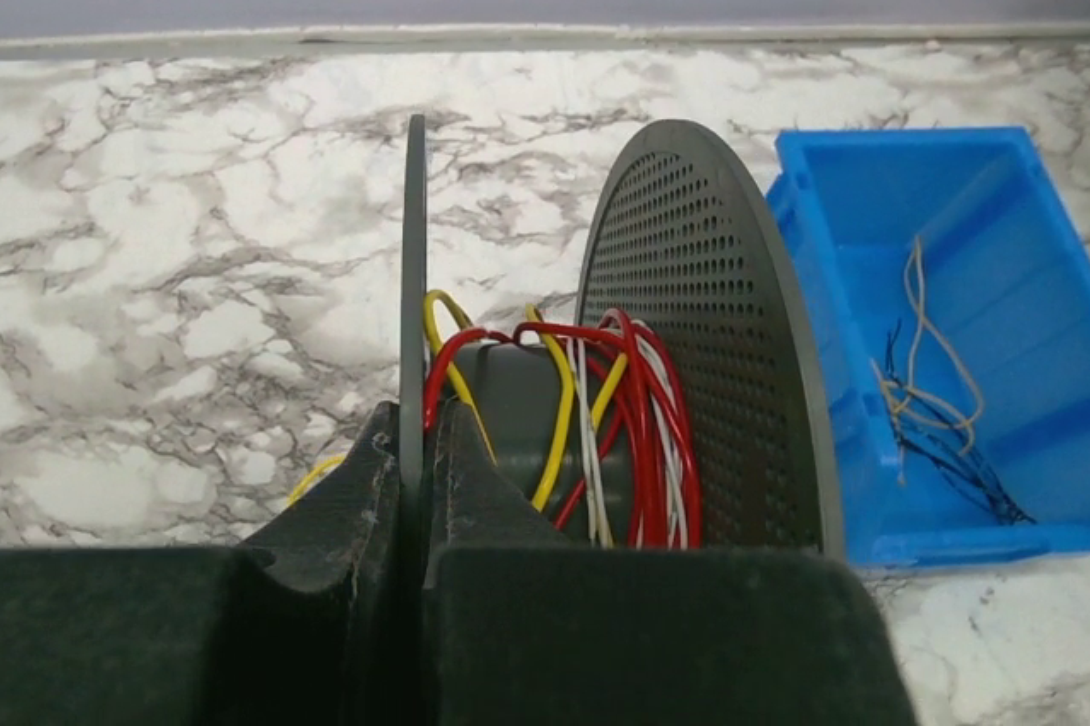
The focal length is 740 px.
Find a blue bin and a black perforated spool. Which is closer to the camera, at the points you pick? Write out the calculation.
Blue bin: at (1077, 437), depth ≈ 39.4 cm
Black perforated spool: at (684, 265), depth ≈ 16.5 cm
Compare the depths: 16.5 < 39.4
Closer to the camera: black perforated spool
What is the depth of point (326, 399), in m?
0.467
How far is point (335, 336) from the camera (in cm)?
48.7
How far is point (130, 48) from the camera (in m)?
0.599
